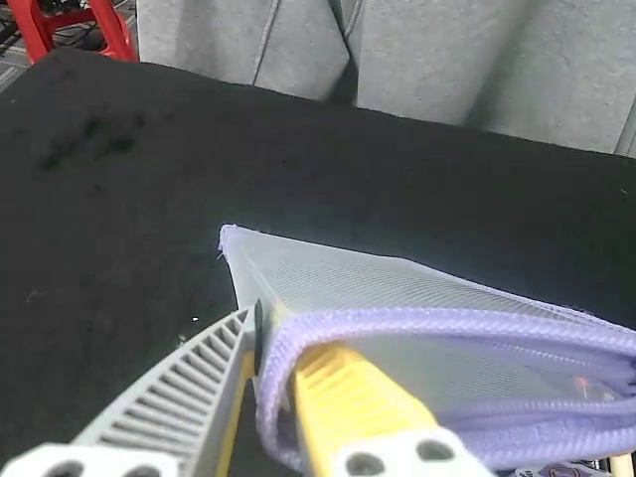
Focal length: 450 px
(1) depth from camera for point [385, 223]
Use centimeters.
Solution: about 35.7 centimeters
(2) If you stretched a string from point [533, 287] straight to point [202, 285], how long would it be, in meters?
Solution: about 0.238 meters
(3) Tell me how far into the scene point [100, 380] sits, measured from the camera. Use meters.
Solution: about 0.296 meters
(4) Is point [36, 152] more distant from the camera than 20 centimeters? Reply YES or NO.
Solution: YES
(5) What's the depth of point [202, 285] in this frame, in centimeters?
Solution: about 33.2 centimeters
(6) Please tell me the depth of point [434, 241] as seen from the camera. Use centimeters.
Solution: about 34.6 centimeters
